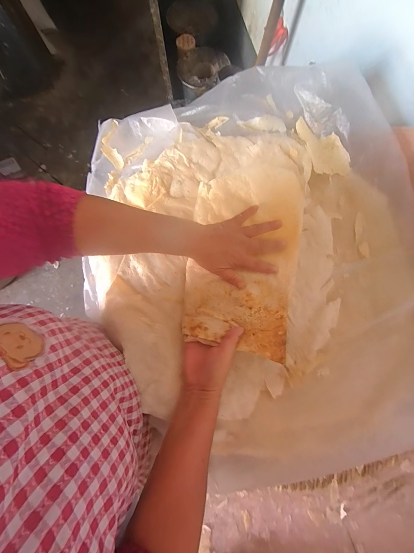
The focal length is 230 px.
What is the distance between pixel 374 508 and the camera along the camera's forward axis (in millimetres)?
415

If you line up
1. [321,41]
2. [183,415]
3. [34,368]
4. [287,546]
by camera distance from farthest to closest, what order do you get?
1. [321,41]
2. [287,546]
3. [183,415]
4. [34,368]

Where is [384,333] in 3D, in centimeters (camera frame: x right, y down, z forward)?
(30.3, 9.6, 39.2)

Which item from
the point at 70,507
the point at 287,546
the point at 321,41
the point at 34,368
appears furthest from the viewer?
the point at 321,41

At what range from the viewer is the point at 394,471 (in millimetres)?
423

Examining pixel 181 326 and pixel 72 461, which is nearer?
pixel 72 461

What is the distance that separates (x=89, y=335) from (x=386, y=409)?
0.462 meters

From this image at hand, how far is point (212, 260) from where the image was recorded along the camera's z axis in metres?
0.352

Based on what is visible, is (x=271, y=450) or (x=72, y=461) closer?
(x=72, y=461)

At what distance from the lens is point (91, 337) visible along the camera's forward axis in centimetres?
33.0

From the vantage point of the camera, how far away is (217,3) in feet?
3.701

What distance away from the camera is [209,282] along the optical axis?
0.394 m

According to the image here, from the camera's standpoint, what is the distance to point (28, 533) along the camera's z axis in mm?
142

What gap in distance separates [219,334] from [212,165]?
0.337 meters

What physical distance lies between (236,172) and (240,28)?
1.253 m

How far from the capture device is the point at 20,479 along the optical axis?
0.153m

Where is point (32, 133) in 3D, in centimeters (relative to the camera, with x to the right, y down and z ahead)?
(-114.0, -93.6, 150.6)

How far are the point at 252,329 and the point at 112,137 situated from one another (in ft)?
1.913

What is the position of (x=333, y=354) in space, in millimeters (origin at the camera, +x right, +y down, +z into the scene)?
(220, 135, 401)

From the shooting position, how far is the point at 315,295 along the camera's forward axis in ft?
1.424

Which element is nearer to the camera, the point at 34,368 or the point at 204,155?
the point at 34,368

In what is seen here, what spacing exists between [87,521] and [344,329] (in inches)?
16.37

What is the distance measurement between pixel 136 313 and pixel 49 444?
236mm
